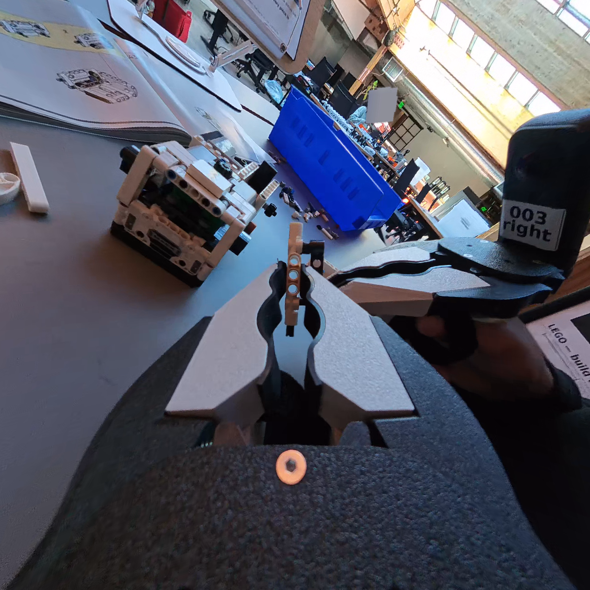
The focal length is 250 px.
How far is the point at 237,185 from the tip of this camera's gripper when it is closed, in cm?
9.0

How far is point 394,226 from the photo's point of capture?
3.22 m

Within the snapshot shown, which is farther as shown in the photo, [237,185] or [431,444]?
[237,185]

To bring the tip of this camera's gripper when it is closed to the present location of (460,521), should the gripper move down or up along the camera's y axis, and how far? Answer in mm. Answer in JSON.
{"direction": "down", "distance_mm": 54}

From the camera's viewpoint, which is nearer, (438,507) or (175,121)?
(438,507)

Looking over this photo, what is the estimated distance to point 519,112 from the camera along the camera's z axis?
4.83 m

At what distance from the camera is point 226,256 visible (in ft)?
0.77

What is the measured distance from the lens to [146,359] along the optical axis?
0.461 feet

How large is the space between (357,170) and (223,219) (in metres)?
0.37

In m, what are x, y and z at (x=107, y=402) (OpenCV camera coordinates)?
(-0.090, 0.052, 0.119)

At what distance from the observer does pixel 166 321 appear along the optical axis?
0.16 meters

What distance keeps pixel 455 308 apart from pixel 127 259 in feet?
0.68

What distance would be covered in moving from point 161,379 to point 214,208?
4.70 inches

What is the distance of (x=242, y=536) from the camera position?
0.04 meters

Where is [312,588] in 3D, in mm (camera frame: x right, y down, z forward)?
(3, 43, 36)

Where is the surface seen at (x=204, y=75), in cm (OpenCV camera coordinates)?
(-17.7, -43.1, 48.5)

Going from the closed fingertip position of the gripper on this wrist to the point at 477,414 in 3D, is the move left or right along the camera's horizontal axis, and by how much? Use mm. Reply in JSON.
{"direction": "right", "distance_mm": 161}

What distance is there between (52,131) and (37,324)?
0.534ft

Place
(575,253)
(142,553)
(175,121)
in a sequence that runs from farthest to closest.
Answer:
(175,121) > (575,253) > (142,553)

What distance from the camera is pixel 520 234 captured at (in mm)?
177

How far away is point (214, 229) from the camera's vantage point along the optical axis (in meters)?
0.18

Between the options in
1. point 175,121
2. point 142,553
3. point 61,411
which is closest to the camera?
point 142,553

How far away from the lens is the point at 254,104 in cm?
62.4

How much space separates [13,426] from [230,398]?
10.0 centimetres

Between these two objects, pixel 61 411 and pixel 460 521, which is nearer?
pixel 460 521

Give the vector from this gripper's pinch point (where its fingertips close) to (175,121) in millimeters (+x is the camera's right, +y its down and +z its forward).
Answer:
(-128, -172, 113)

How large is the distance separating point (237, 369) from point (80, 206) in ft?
0.58
